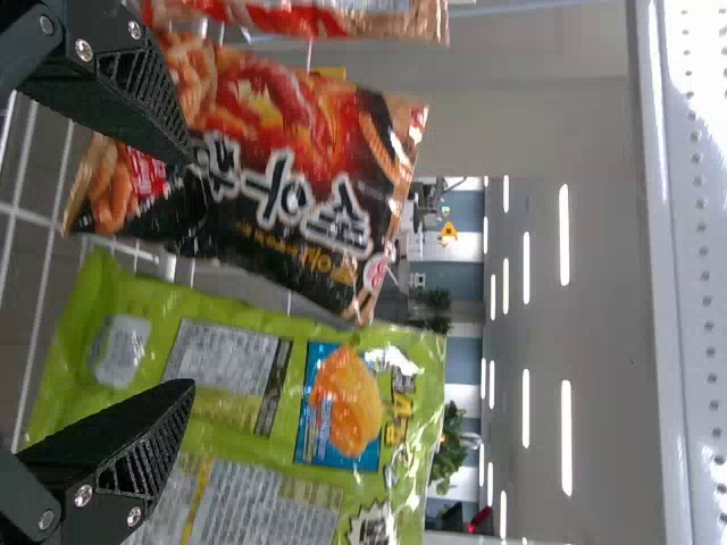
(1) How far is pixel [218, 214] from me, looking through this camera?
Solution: Approximately 27.6 cm
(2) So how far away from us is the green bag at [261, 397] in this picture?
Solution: Approximately 24.6 cm
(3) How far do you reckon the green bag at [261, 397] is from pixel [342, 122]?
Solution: Approximately 17.3 cm
